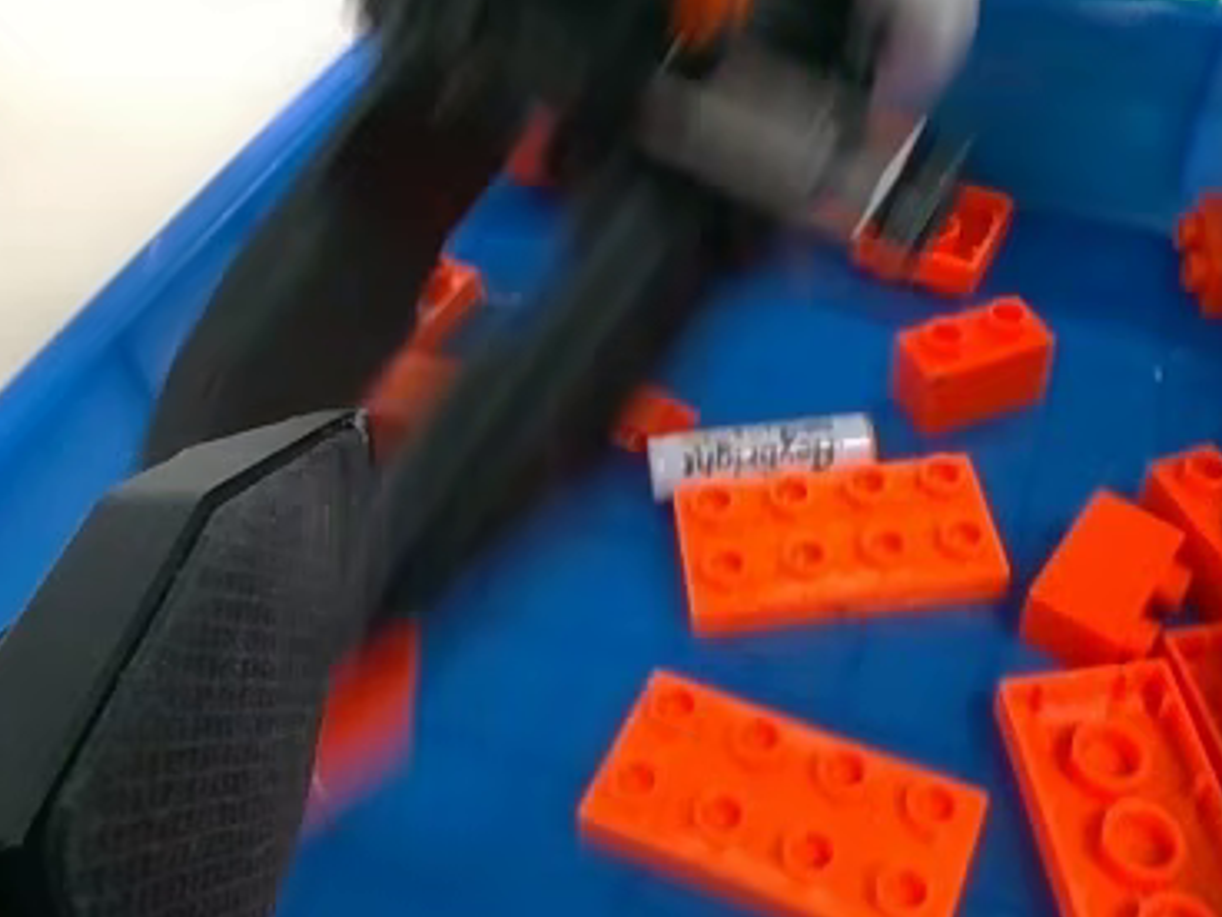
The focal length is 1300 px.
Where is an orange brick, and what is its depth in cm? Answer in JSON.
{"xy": [755, 809], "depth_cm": 20.2}
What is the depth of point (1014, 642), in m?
0.230
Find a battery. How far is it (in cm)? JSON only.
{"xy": [808, 443], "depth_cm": 25.3}
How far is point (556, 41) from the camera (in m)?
0.133
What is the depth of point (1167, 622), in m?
0.232
